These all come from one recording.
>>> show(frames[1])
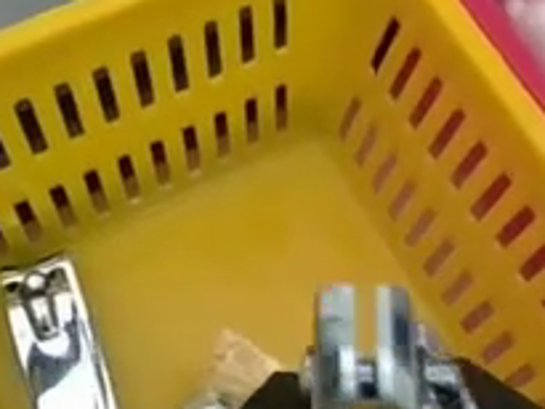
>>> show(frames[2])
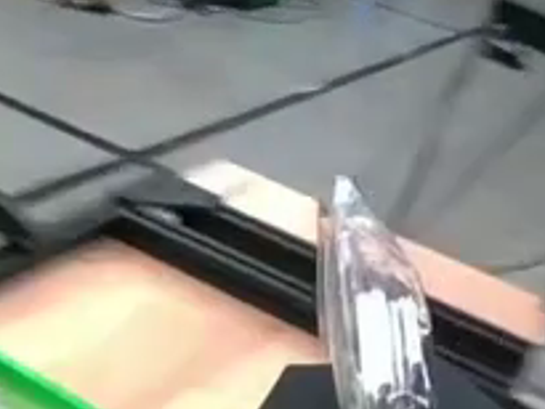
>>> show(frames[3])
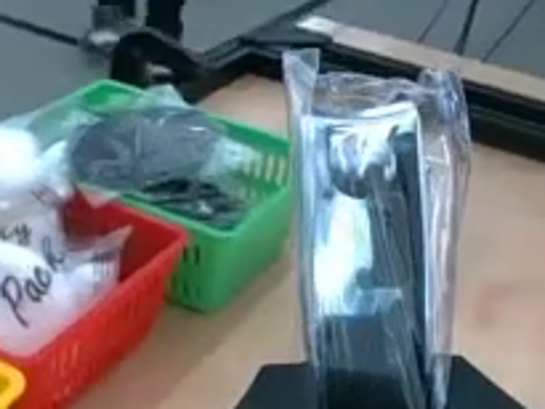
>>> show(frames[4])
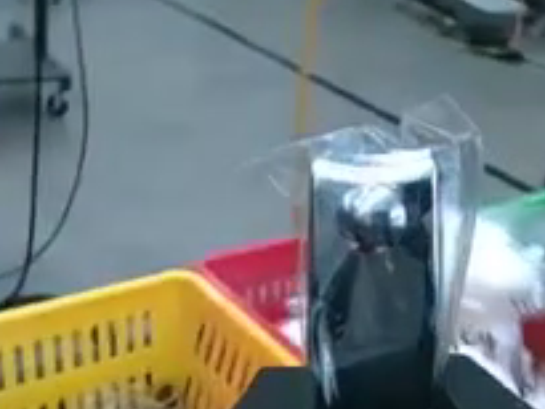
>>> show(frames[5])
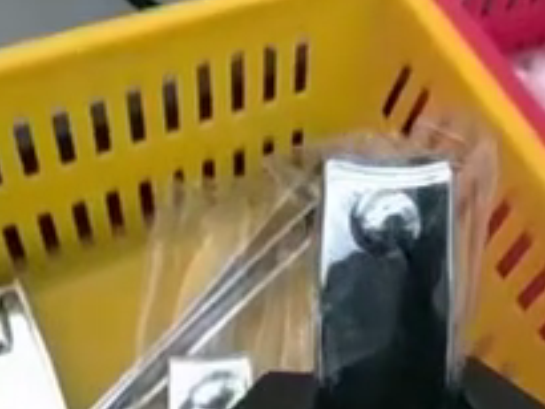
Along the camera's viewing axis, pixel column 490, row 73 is 156 millimetres out.
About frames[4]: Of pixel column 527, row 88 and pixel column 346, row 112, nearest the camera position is pixel column 346, row 112.
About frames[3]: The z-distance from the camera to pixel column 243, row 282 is 445 millimetres.
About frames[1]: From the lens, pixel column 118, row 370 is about 169 millimetres away.
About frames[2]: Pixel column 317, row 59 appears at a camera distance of 4232 millimetres.
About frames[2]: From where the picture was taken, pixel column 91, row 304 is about 501 millimetres away.
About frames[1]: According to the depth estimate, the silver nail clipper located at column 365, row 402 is 86 millimetres from the camera.
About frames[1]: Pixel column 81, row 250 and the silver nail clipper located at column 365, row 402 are 105 millimetres apart.
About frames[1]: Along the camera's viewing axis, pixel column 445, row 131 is 155 millimetres out.
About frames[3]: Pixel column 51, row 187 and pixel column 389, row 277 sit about 291 millimetres from each other.
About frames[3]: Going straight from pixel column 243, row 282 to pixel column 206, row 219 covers 47 millimetres.
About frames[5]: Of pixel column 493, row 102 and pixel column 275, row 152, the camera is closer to pixel column 493, row 102.
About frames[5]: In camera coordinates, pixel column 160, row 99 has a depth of 165 millimetres.
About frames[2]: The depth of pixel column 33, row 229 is 510 millimetres.
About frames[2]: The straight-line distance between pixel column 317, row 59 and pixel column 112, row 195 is 3723 millimetres.
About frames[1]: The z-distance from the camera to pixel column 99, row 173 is 169 millimetres.
